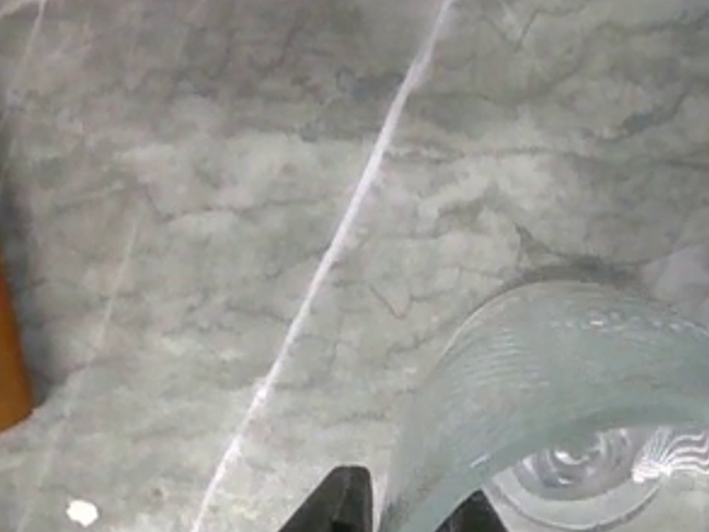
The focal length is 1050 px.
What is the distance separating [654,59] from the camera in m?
0.214

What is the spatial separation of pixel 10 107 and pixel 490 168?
107 mm

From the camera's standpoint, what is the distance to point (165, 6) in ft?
0.766

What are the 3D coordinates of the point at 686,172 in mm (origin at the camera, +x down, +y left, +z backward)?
(-19, -69, -215)

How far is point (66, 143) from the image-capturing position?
24.2cm

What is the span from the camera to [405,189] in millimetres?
228

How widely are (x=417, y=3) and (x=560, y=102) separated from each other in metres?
0.036

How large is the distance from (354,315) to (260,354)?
24 mm

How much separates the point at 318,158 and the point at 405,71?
0.086ft

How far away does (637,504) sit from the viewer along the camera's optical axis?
0.226 meters

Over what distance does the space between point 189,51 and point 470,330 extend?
0.278ft

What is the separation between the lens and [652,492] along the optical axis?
0.738 feet

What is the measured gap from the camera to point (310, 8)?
227 millimetres

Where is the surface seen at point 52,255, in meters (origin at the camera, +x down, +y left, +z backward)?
(-0.002, 0.068, -0.247)

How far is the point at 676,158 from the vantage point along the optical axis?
0.707 feet

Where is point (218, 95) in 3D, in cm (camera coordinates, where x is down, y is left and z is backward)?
(-3.6, 2.8, -23.4)

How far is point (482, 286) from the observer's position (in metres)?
0.228

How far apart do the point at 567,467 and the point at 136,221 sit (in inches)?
4.35
